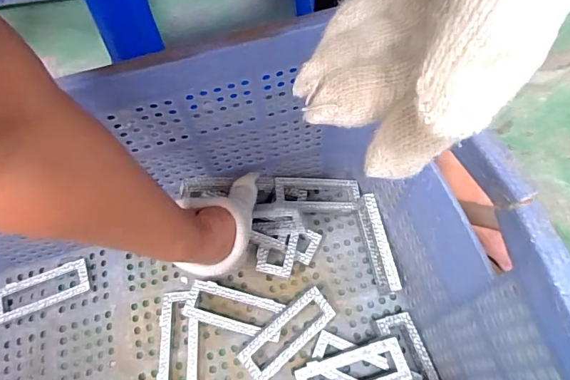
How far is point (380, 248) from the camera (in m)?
0.492
